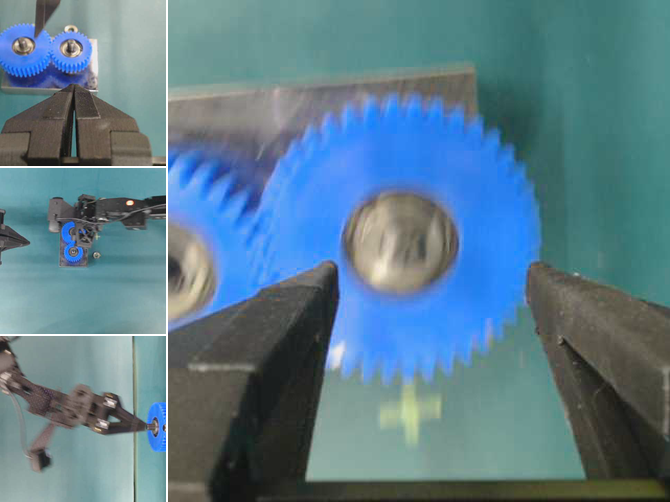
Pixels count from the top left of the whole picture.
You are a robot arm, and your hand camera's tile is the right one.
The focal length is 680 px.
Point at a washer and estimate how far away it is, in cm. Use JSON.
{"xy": [399, 240], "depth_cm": 18.4}
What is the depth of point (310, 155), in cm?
18.1
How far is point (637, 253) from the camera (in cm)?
27.5
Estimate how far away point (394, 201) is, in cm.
18.7
